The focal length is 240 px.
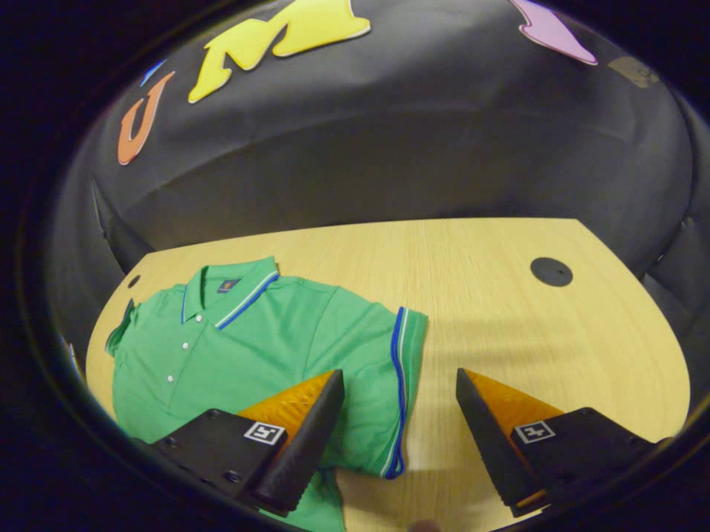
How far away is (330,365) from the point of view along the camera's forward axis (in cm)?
18.1

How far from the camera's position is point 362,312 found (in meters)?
0.225

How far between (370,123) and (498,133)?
176mm

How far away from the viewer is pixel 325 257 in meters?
0.317

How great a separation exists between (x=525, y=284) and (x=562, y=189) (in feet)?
0.782

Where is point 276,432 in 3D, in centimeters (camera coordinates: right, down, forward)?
(-3.5, 7.0, 6.5)

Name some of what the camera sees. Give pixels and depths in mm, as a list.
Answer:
- green short-sleeved polo shirt [257,340]: 214 mm
- table [501,310]: 186 mm
- wall [398,148]: 282 mm

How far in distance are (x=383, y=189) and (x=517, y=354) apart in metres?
0.298

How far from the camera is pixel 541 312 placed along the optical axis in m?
0.169

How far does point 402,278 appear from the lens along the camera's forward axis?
0.830 feet

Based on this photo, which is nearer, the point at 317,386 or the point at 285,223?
the point at 317,386

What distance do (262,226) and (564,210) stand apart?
1.813 feet

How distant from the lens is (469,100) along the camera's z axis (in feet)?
0.680

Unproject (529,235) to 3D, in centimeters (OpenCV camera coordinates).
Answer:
(24.7, -5.3, 27.1)

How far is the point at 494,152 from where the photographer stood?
0.255m

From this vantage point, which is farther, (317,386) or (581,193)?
(581,193)

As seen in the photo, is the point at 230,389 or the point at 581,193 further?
the point at 581,193

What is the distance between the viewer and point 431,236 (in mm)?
312
